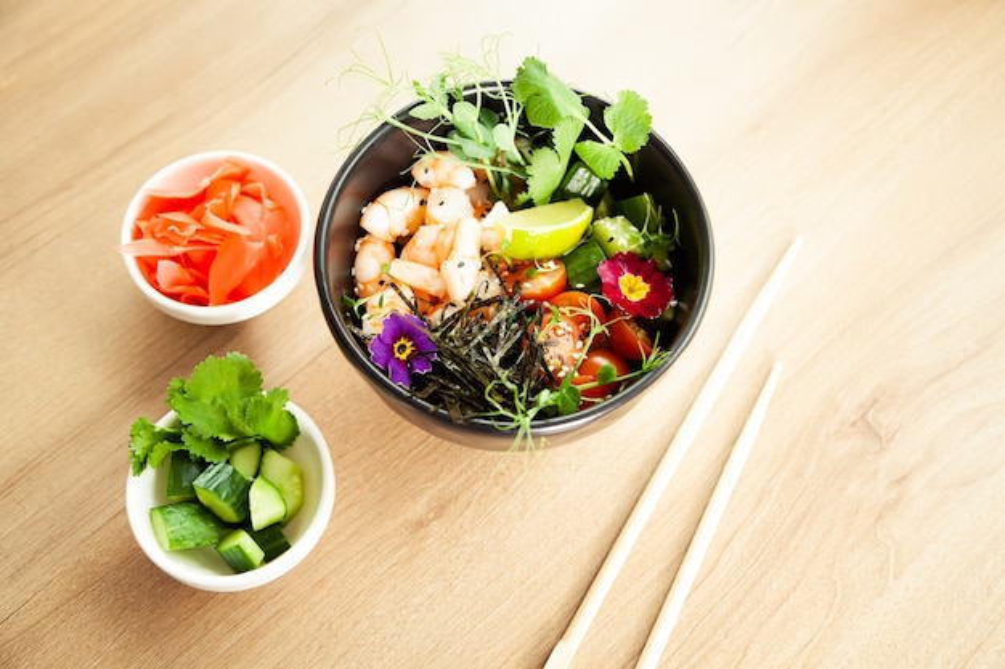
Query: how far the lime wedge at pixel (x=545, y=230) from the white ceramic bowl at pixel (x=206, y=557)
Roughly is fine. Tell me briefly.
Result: 19 centimeters
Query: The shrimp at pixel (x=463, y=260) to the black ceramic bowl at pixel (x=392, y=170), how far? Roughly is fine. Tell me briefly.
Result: Somewhere around 6 centimeters.
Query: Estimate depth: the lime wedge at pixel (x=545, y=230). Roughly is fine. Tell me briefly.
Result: 56 centimeters from the camera.
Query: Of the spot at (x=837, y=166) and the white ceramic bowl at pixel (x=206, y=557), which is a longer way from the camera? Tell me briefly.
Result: The spot at (x=837, y=166), it's more distant.
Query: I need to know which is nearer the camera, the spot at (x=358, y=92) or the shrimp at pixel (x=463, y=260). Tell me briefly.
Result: The nearer one is the shrimp at pixel (x=463, y=260).
